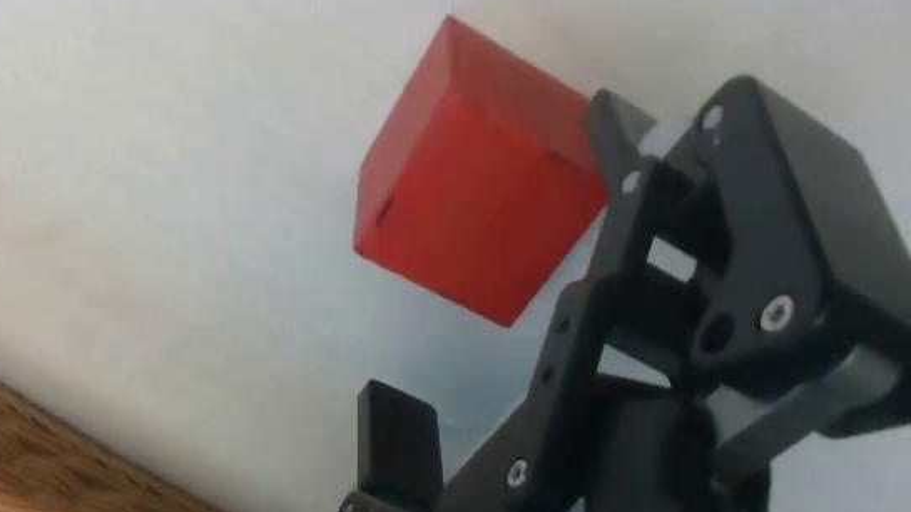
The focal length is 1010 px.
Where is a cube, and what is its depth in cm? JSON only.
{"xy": [468, 188], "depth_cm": 24.8}
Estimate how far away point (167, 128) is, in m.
0.293
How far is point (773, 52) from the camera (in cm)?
27.8
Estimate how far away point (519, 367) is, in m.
0.345
